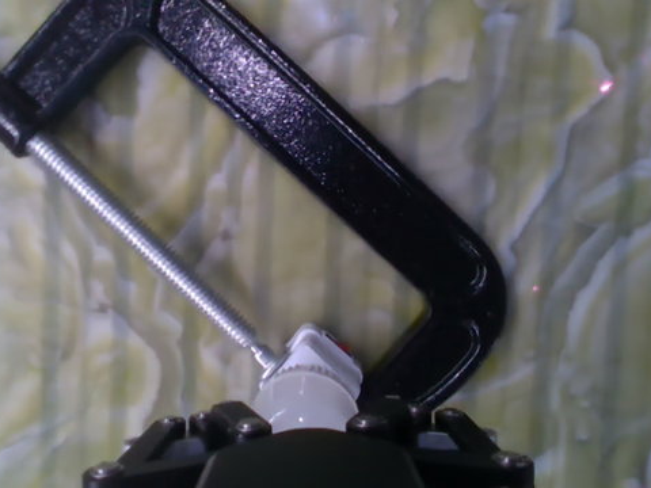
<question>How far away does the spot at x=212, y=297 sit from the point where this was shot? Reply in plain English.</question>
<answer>From where the picture was taken, the spot at x=212, y=297 is about 31.9cm away.</answer>
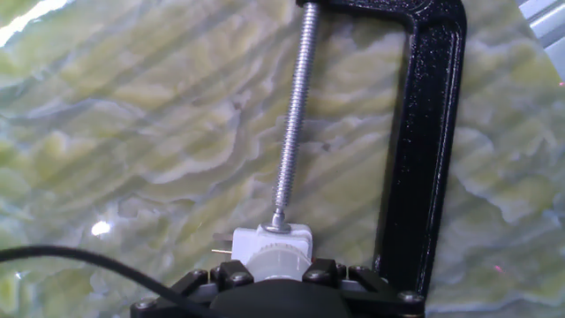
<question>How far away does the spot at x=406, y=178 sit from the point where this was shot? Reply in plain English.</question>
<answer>From where the picture was taken, the spot at x=406, y=178 is about 30.7cm away.</answer>
